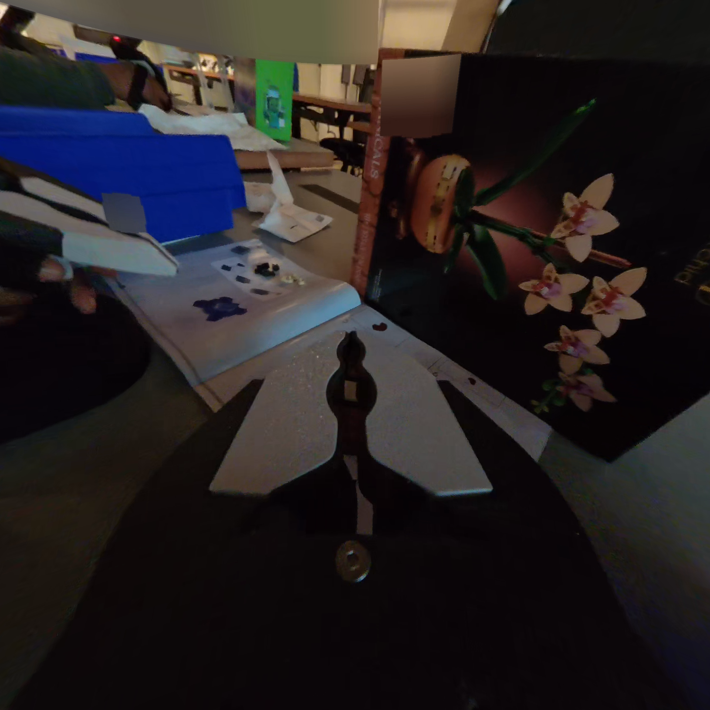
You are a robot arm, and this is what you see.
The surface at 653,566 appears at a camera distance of 157 millimetres.
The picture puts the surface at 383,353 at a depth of 108 millimetres.
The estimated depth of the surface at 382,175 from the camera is 239 millimetres.
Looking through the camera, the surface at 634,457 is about 209 millimetres away.
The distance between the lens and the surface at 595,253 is 161 millimetres.
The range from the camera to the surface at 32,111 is 346 millimetres.
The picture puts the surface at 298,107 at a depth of 2456 millimetres.
